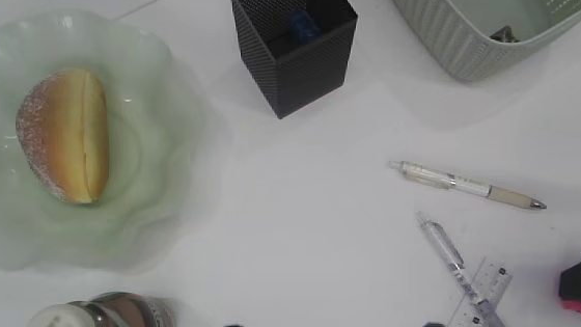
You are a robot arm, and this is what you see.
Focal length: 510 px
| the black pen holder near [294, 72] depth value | 39.5 cm. |
